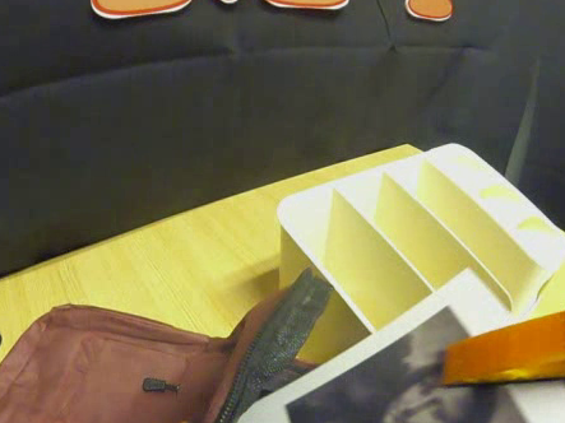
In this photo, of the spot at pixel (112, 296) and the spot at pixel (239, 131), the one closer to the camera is the spot at pixel (112, 296).
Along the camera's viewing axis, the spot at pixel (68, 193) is 0.52 m out.
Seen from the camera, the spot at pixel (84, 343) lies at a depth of 0.34 m.
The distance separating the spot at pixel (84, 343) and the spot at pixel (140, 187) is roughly 0.32 m.
